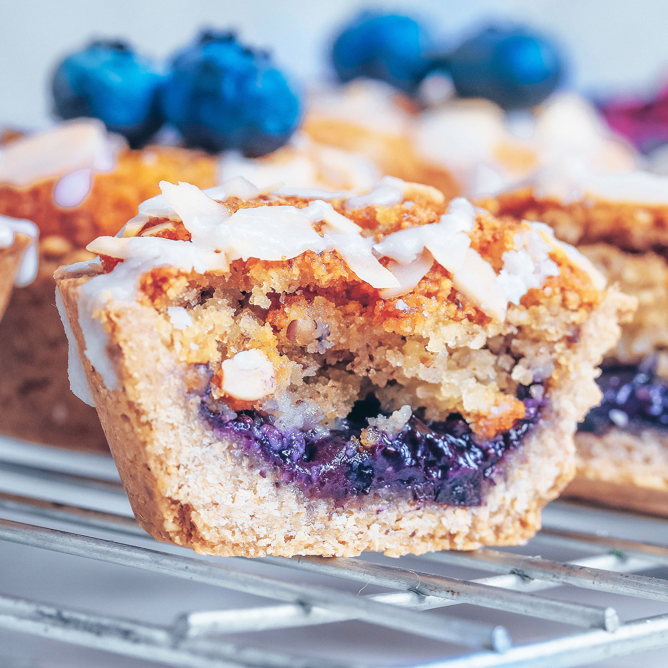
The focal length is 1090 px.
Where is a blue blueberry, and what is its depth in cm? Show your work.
Position in the image: (230, 97)
Endpoints: (173, 67), (293, 131)
Size in the image = √((293 − 173)² + (131 − 67)²) = 136 px
True size ≈ 2.0 cm
Distance = focal length × true size / size in the image = 1090 × 2.0 / 136 = 16.0 cm
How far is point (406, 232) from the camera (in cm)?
11.6
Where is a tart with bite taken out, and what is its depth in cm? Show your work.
Position in the image: (336, 370)
Endpoints: (75, 358), (592, 382)
Size in the image = √((592 − 75)² + (382 − 358)²) = 518 px
True size ≈ 5.5 cm
Distance = focal length × true size / size in the image = 1090 × 5.5 / 518 = 11.6 cm
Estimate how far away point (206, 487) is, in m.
0.112
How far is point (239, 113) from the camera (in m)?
0.158
